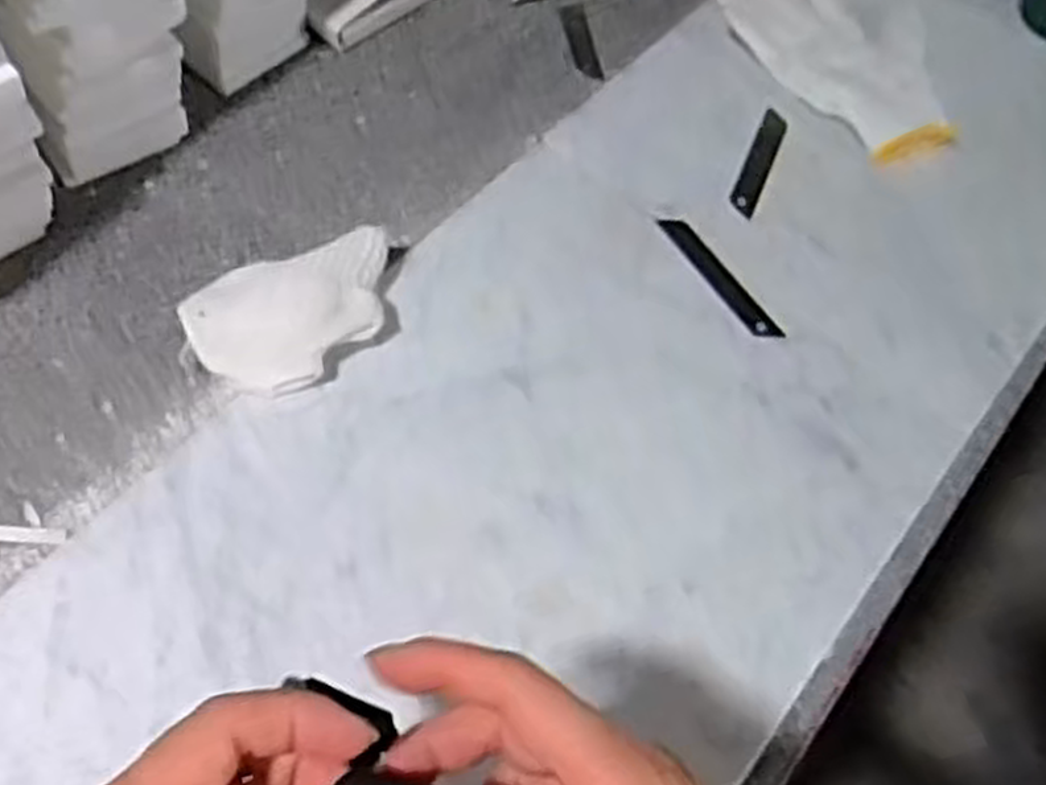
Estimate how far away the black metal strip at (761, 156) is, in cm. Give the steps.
Edges: (778, 113), (738, 212)
Actual size ≈ 6.9 cm
Size in the image = sqrt((778 - 738)^2 + (212 - 113)^2) = 107 px
Focal length ≈ 1070 px
Depth = focal length * actual size / size in the image = 1070 * 6.9 / 107 = 69.0 cm
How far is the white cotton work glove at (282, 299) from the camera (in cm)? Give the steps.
Edges: (178, 320), (389, 248)
Actual size ≈ 11.8 cm
Size in the image = sqrt((389 - 178)^2 + (320 - 248)^2) = 223 px
Depth = focal length * actual size / size in the image = 1070 * 11.8 / 223 = 56.6 cm
